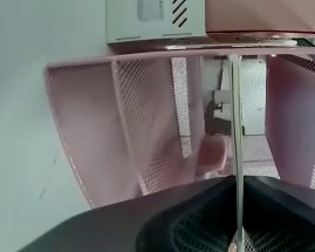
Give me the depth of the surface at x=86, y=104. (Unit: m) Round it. Depth: 0.20 m.
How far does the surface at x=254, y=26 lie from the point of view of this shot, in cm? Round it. Close to 15 cm.
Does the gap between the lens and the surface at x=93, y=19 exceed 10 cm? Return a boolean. true
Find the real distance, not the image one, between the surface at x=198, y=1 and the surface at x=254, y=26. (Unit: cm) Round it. Just about 7 cm.
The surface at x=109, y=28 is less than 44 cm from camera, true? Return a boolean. true
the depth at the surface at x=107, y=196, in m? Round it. Approximately 0.24 m.
